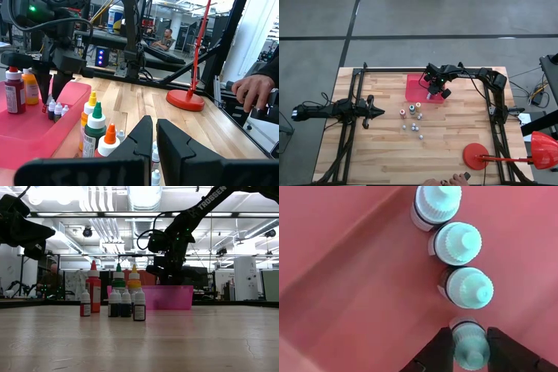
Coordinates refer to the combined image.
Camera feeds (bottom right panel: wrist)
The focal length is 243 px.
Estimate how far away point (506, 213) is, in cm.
13.8
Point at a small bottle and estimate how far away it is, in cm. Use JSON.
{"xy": [469, 348], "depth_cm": 9.5}
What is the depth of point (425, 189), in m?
0.09
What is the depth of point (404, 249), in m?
0.13
